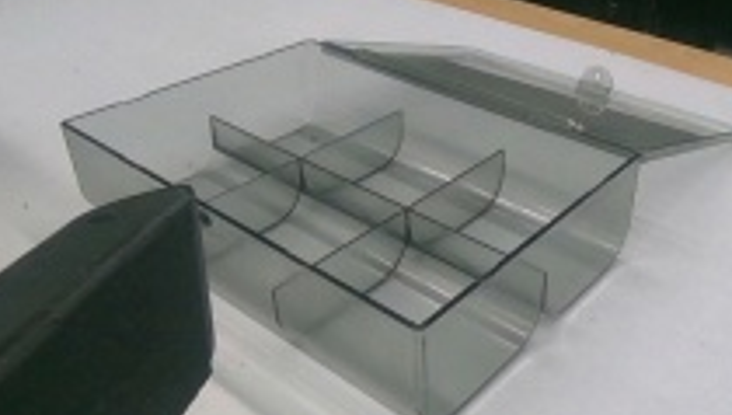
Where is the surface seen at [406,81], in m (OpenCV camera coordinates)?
(0.019, -0.057, 0.345)

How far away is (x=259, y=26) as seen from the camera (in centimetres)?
53.2

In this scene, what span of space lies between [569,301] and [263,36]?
321 mm

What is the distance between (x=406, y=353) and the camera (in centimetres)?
20.6

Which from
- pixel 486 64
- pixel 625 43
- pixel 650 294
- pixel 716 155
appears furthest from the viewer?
pixel 625 43

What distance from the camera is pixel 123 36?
1.696 ft

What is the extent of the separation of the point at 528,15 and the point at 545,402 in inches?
16.64

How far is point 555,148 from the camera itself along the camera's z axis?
29.6 cm

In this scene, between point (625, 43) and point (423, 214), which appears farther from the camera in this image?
point (625, 43)

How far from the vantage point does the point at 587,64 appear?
0.460 meters

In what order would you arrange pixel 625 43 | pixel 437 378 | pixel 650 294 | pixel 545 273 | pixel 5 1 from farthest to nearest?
pixel 5 1
pixel 625 43
pixel 650 294
pixel 545 273
pixel 437 378

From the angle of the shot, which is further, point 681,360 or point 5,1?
point 5,1

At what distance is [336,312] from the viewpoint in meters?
0.221

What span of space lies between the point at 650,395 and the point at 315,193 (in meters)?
0.153

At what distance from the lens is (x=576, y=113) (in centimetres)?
39.4

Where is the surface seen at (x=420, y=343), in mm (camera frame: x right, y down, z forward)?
(15, 35, 198)

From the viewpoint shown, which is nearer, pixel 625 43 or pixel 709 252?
pixel 709 252

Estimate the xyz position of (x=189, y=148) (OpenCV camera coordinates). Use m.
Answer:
(-0.074, -0.026, 0.345)

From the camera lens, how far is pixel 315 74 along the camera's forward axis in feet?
1.244

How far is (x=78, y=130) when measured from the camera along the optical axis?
11.69 inches

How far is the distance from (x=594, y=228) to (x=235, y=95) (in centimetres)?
17.8

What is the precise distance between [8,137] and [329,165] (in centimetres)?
16.1

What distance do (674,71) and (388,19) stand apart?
0.670 feet
